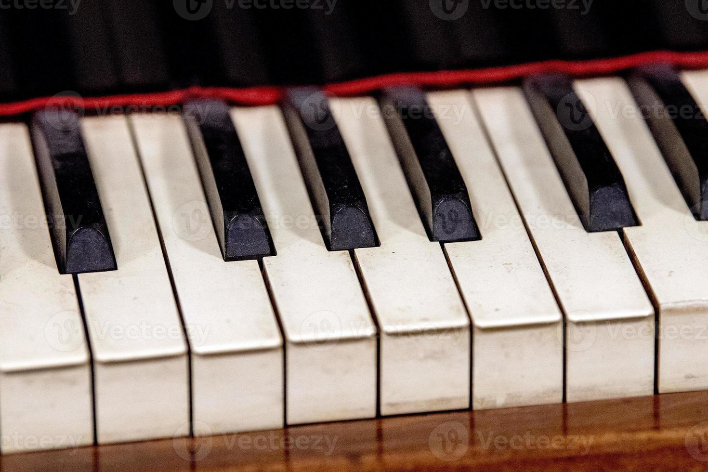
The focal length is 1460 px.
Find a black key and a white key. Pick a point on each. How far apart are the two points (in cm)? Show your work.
Black key: pixel (328, 171), depth ≈ 37.5 cm
White key: pixel (132, 302), depth ≈ 34.4 cm
Difference across the image ≈ 5.6 cm
Depth difference = 37.5 - 34.4 = 3.1 cm
Straight-line distance = √(difference across the image² + depth difference²) = √(5.6² + 3.1²) = 6.4 cm
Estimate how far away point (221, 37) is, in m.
0.391
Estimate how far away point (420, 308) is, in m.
0.348
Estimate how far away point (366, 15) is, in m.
0.396
